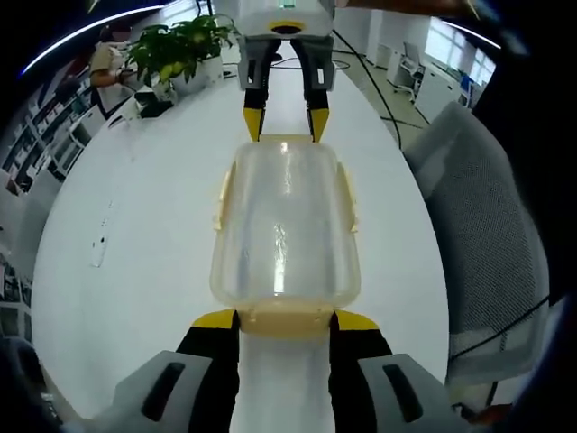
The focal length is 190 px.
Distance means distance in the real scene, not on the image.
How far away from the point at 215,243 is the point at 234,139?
21.1 centimetres

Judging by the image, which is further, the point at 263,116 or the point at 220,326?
the point at 263,116

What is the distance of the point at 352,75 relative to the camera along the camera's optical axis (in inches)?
96.22

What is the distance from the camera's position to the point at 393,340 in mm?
170

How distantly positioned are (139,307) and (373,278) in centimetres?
31.8

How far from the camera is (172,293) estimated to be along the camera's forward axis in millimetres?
203

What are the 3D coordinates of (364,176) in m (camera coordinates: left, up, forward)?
(-0.129, 0.075, 0.284)

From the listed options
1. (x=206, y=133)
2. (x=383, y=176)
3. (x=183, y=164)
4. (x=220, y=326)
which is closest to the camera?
(x=220, y=326)

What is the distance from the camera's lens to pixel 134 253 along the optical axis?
22.8 centimetres

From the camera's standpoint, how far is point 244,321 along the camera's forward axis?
0.352 ft

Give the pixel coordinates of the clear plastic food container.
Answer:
(285, 226)

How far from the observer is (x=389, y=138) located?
0.34 meters

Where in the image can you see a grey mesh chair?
[481, 243]

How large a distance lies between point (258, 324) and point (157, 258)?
0.663 ft

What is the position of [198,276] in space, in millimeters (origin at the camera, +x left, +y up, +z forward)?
(107, -67, 215)

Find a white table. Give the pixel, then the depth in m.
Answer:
[135,226], 0.249 m

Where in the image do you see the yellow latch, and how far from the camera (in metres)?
(287, 317), 0.108 metres

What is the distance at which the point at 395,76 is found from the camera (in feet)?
6.75

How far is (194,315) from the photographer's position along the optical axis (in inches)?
7.54

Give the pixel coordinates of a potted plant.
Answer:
(175, 50)

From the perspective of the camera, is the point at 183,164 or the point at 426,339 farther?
the point at 183,164

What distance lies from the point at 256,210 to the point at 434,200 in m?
0.33
